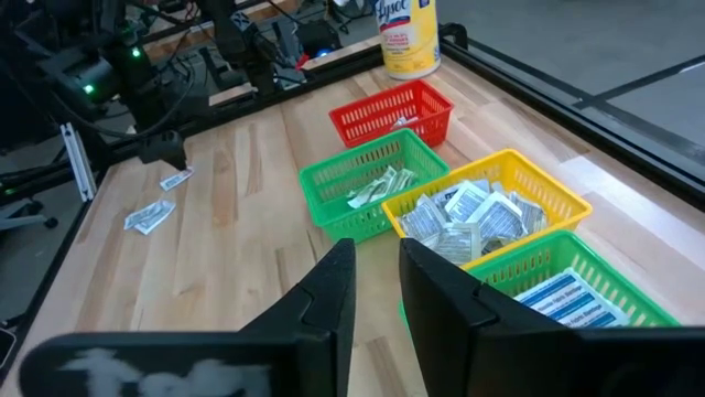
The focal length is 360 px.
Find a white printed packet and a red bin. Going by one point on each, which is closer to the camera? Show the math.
White printed packet: at (564, 298), depth ≈ 26.4 cm
Red bin: at (366, 119), depth ≈ 53.9 cm
Depths: 26.4 < 53.9
Closer: white printed packet
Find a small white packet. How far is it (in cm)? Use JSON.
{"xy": [172, 181], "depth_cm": 60.3}
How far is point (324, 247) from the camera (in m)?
0.407
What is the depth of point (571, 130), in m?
0.443
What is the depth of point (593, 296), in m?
0.258
